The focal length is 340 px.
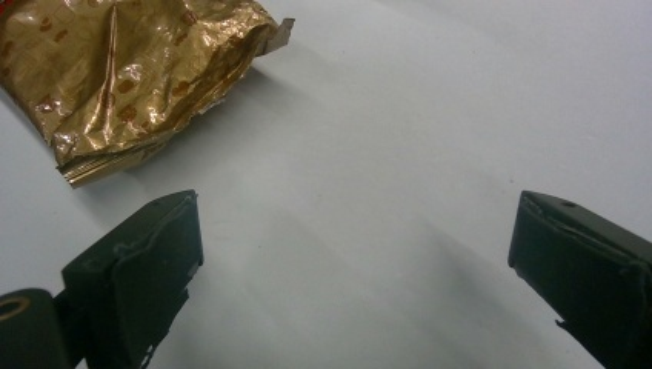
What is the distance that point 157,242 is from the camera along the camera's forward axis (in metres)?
0.068

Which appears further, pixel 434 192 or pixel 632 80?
pixel 632 80

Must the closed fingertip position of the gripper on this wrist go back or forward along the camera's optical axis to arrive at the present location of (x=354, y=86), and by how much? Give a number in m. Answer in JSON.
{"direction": "forward", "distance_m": 0.035}

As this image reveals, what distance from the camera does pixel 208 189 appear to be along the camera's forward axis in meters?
0.126

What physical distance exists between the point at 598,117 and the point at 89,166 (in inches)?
7.86

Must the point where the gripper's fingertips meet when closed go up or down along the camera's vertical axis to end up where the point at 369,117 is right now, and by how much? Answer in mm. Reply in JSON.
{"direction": "up", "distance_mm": 35}

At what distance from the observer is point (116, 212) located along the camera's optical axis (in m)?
0.122

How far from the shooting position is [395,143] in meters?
0.136

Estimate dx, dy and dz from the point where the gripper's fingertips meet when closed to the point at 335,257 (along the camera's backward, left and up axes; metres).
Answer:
(-0.004, 0.005, -0.019)

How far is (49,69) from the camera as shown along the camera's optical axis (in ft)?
0.363

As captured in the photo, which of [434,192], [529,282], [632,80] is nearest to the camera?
[529,282]

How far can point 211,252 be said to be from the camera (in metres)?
0.116

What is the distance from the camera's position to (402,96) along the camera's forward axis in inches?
5.74

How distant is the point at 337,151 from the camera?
13.4 centimetres

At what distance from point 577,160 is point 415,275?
0.086 m

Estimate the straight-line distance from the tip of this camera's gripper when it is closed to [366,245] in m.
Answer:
0.017

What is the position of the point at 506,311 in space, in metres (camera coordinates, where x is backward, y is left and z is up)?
(-0.112, -0.061, -0.043)

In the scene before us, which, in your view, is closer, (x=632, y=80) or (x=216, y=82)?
(x=216, y=82)

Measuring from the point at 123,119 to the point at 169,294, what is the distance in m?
0.063

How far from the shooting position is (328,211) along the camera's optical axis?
0.405 ft

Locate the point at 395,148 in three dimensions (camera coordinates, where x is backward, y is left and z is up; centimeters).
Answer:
(-13.5, -2.8, 1.4)

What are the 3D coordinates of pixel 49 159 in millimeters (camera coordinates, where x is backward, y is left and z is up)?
(-130, 108, 10)

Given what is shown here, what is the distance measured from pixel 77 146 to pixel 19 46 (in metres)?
0.047

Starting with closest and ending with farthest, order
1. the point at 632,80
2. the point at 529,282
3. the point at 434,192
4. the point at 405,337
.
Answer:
the point at 529,282 → the point at 405,337 → the point at 434,192 → the point at 632,80

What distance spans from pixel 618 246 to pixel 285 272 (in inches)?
3.47
